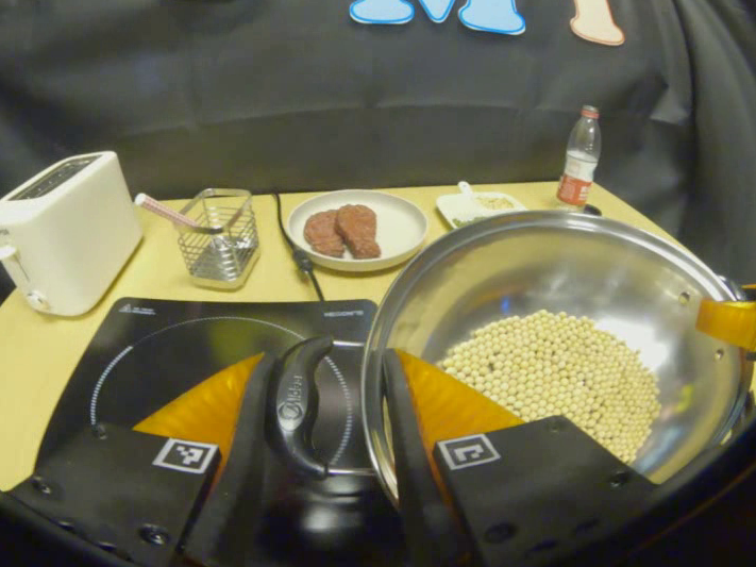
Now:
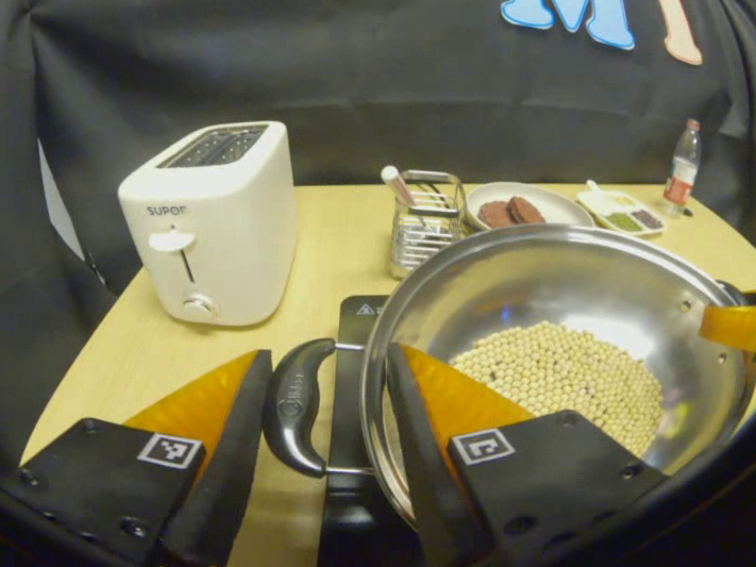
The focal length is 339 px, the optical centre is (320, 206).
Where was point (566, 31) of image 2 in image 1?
[431, 22]
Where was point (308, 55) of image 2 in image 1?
[157, 83]
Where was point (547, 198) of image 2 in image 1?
[394, 205]
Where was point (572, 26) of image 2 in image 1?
[439, 16]
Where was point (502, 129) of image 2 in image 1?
[353, 134]
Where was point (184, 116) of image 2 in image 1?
[70, 144]
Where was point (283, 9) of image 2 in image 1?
[135, 42]
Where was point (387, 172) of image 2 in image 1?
[143, 198]
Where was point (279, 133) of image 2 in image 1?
[103, 163]
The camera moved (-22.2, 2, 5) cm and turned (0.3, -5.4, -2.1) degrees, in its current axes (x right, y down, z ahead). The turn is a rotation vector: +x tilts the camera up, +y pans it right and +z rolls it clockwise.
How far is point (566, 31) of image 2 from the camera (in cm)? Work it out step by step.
Match in image 1: (431, 22)
Lens distortion: too large to triangulate
Depth by eye ≈ 46.0 cm
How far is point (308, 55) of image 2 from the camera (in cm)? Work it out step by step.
Match in image 1: (157, 83)
Lens distortion: too large to triangulate
Depth by eye ≈ 52.0 cm
